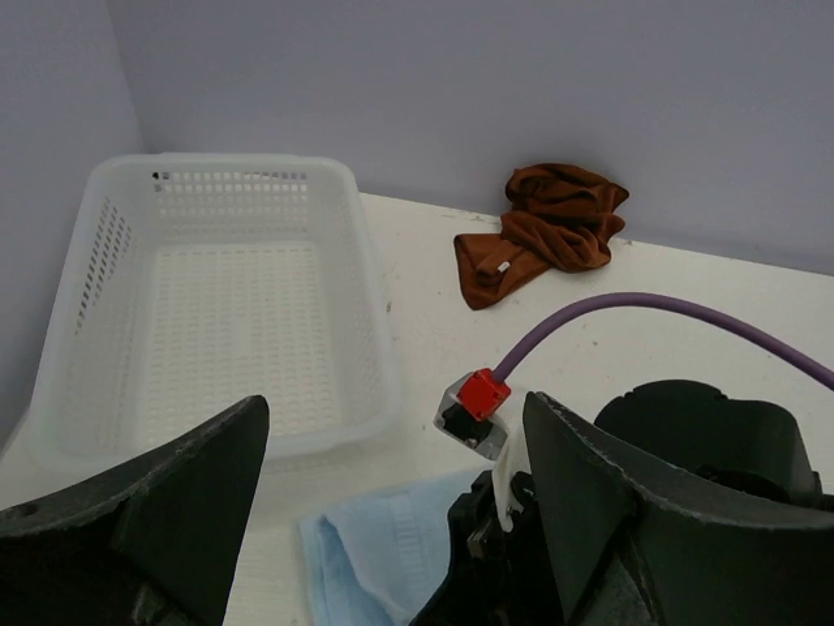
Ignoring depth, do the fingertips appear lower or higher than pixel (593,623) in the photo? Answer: higher
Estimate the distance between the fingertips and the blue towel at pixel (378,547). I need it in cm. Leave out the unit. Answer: 32.7
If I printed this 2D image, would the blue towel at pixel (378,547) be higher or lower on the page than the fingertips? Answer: lower
